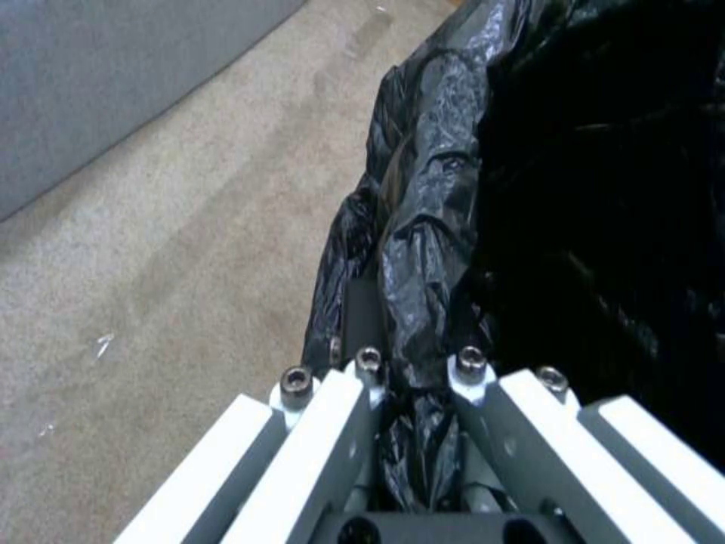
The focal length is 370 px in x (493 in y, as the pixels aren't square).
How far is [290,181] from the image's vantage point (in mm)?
569

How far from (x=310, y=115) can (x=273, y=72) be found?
103 millimetres

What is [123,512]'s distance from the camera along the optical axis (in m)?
0.340

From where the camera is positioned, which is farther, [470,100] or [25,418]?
[25,418]

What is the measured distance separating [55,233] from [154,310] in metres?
0.144

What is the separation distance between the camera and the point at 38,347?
14.98 inches

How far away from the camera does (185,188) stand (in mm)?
515

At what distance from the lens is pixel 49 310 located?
399 millimetres

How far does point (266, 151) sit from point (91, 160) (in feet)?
0.766

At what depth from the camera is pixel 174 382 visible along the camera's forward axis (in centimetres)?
39.9

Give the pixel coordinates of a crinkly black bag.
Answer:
[430,227]

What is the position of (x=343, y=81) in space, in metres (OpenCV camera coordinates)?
(-0.037, -0.277, 0.720)

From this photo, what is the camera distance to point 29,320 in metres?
0.389

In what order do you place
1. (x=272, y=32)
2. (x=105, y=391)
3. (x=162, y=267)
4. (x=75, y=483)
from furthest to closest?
1. (x=272, y=32)
2. (x=162, y=267)
3. (x=105, y=391)
4. (x=75, y=483)

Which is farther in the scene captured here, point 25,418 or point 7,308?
point 7,308

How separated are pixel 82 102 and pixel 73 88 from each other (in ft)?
0.057

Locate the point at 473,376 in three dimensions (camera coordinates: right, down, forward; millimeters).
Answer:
(29, 20, 94)

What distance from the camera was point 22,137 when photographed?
0.399 m
